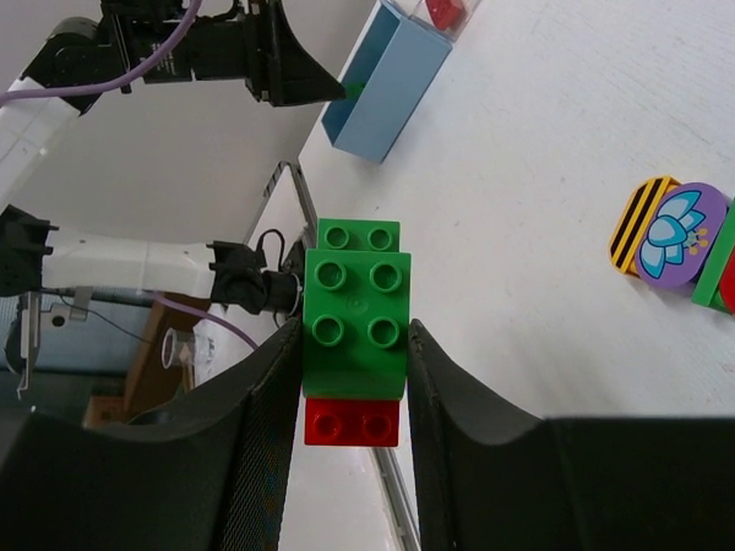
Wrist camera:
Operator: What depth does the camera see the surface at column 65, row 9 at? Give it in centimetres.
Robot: 70.7
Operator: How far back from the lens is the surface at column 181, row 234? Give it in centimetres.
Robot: 103.1
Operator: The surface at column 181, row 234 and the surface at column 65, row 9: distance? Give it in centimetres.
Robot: 44.7
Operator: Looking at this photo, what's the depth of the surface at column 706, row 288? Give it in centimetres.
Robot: 25.2
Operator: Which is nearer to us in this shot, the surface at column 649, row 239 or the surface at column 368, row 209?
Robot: surface at column 649, row 239
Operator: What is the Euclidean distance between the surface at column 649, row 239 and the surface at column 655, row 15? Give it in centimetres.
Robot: 18.1
